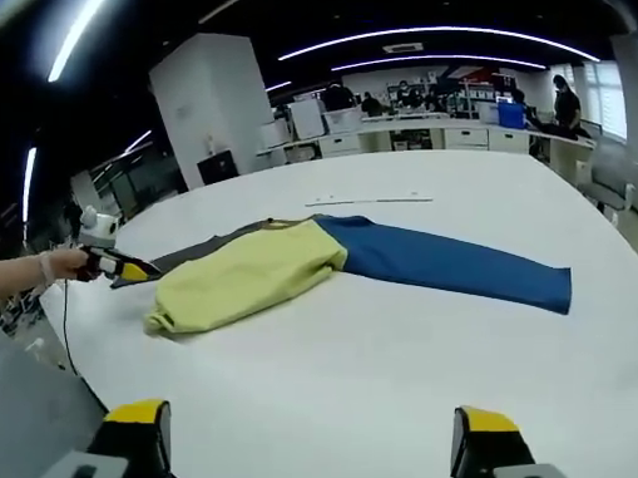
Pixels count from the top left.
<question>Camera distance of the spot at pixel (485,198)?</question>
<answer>About 47.2 centimeters</answer>
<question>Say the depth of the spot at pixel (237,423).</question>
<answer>About 18.5 centimeters</answer>
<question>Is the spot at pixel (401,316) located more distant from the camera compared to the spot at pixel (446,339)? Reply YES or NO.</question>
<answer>YES</answer>
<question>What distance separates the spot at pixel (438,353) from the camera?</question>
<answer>About 20.3 centimeters</answer>
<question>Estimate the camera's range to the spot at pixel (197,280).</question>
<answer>About 36.1 centimeters</answer>
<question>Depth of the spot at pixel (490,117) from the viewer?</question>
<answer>About 203.4 centimeters</answer>
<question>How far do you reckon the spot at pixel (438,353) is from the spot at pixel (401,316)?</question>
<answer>About 5.8 centimeters</answer>
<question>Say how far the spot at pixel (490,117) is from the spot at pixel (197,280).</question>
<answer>About 283.9 centimeters</answer>
